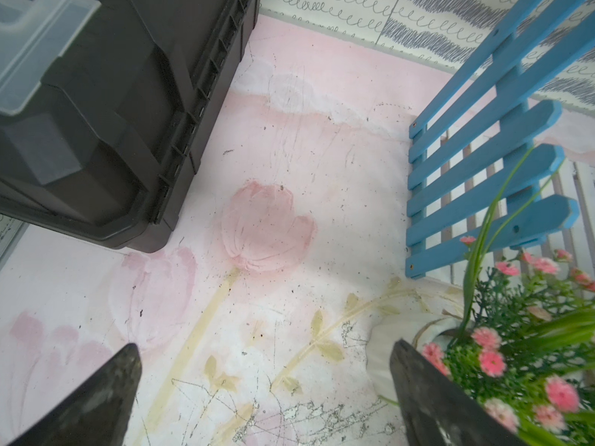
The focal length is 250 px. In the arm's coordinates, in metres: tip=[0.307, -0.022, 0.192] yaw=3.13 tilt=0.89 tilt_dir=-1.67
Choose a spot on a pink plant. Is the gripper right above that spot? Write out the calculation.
Pink plant: at (562, 393)
Spot straight below the gripper: (247, 341)
Gap right in the image ≈ 0.113 m
Gap up in the image ≈ -0.013 m
Image right, in the arm's axes = (cos(yaw), sin(yaw)) = (cos(3.13), sin(3.13)) = (-1.000, 0.012)
Image up, in the arm's axes = (-sin(yaw), cos(yaw)) = (-0.012, -1.000)
Move = gap right * image right + gap up * image up = 0.113 * (-1.000, 0.012) + (-0.013) * (-0.012, -1.000) = (-0.113, 0.014) m
New position = tip + move = (0.307, -0.022) + (-0.113, 0.014) = (0.194, -0.008) m
Distance to move = sqrt((-0.113)^2 + 0.014^2) = 0.114 m
Lined up (within 0.02 m)? 0.114 >= 0.02, so no
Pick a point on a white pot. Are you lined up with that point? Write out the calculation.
White pot: at (418, 328)
Spot straight below the gripper: (247, 341)
Gap right in the image ≈ 0.142 m
Gap up in the image ≈ 0.011 m
Image right, in the arm's axes = (cos(yaw), sin(yaw)) = (cos(3.13), sin(3.13)) = (-1.000, 0.012)
Image up, in the arm's axes = (-sin(yaw), cos(yaw)) = (-0.012, -1.000)
Move = gap right * image right + gap up * image up = 0.142 * (-1.000, 0.012) + 0.011 * (-0.012, -1.000) = (-0.142, -0.009) m
New position = tip + move = (0.307, -0.022) + (-0.142, -0.009) = (0.165, -0.031) m
Distance to move = sqrt((-0.142)^2 + (-0.009)^2) = 0.142 m
Lined up (within 0.02 m)? 0.142 >= 0.02, so no
